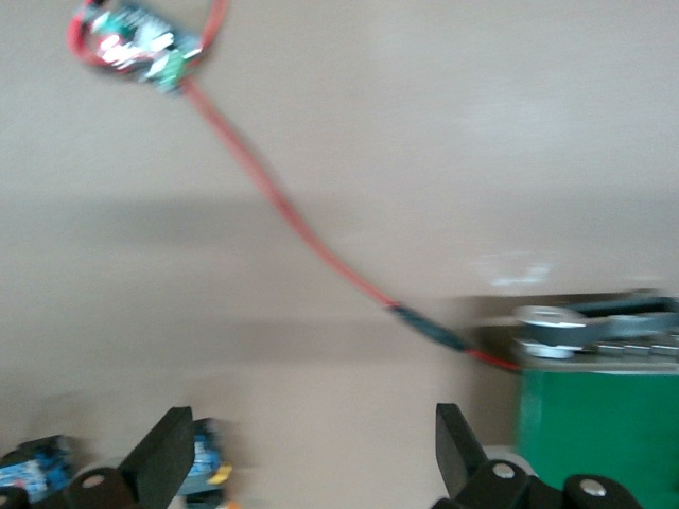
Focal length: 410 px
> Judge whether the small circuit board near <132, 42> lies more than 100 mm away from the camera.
Yes.
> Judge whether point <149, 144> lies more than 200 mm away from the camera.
Yes.
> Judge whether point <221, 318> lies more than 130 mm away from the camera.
Yes.
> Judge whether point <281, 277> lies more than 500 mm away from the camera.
No.
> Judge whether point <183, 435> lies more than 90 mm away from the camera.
Yes.
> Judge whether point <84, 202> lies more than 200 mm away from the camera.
Yes.
